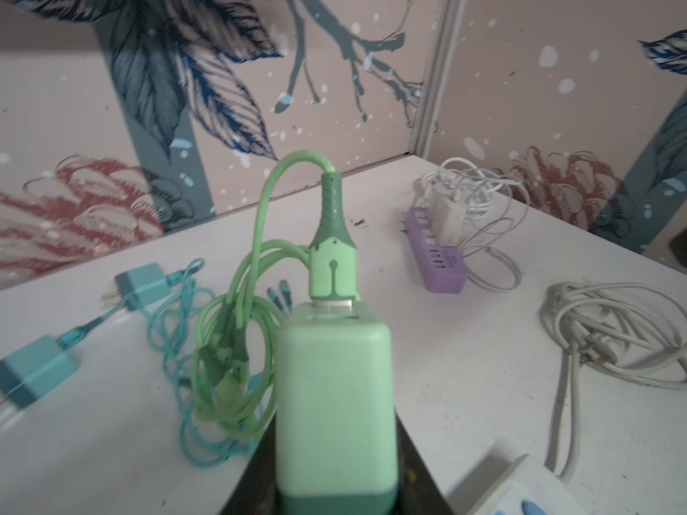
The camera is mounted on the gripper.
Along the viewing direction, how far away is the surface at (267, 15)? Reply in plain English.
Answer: I'd say 426mm.
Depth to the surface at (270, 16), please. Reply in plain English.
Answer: Looks like 429mm.
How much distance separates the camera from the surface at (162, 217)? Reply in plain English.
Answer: I'd estimate 453mm.
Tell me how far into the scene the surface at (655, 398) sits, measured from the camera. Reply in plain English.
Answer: The camera is 309mm from the surface at (655, 398).
